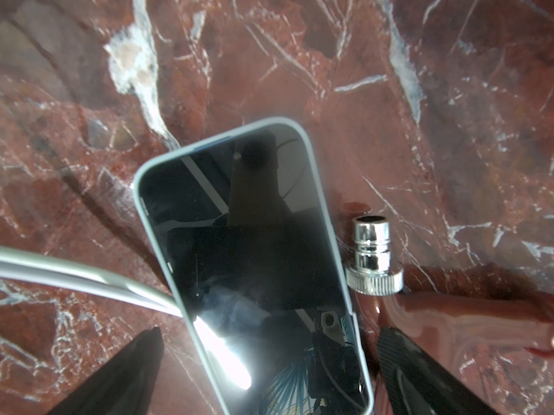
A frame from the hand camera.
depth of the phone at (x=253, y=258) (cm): 10
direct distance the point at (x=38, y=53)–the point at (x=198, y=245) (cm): 10
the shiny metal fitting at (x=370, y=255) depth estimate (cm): 10
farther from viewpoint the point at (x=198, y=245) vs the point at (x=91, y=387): point at (x=198, y=245)
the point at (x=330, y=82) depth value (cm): 10
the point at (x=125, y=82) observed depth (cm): 10
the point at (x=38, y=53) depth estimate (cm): 9
